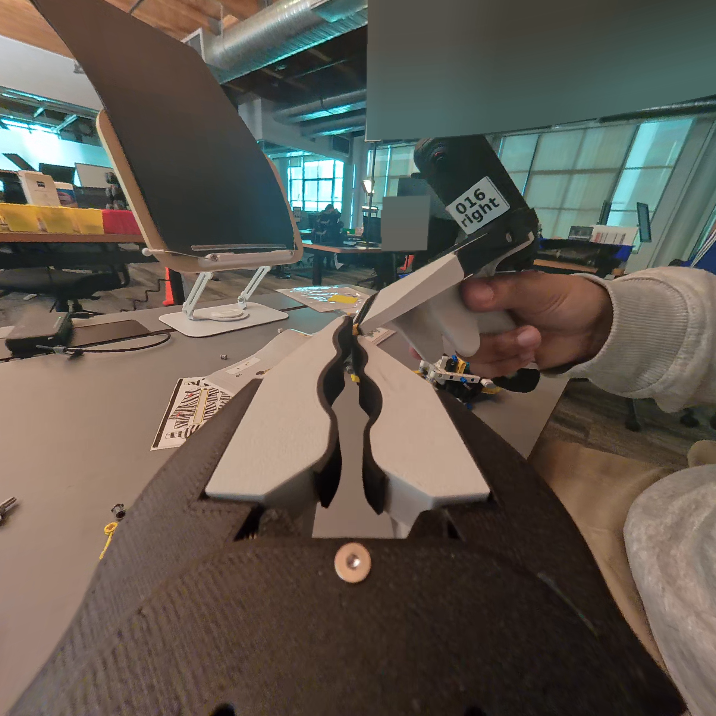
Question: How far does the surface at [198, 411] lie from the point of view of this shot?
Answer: 34.0cm from the camera.

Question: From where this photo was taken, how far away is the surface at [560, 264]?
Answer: Roughly 152.0cm.

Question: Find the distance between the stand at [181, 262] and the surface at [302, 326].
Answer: Approximately 25.1cm.

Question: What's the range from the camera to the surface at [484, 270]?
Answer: Maybe 18.6cm.

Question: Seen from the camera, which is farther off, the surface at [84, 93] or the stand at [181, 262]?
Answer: The surface at [84, 93], I'd say.

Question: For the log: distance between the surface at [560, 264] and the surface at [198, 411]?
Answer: 176.8cm or so.

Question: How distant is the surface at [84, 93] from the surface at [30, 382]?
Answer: It's about 763.6cm.

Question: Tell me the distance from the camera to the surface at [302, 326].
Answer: 63.9cm or so.

